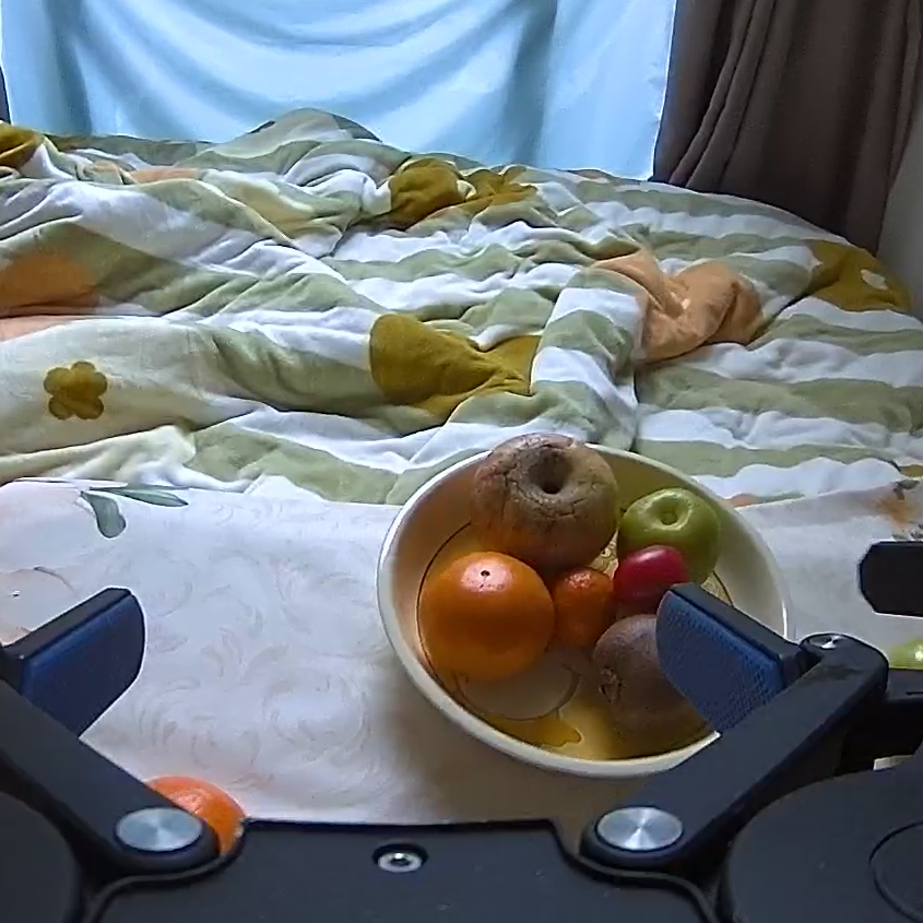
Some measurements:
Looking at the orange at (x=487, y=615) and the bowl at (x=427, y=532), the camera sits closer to the orange.
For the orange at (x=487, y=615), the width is 5.8 cm.
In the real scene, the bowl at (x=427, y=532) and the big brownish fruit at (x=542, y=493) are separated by 6.5 cm, point to point.
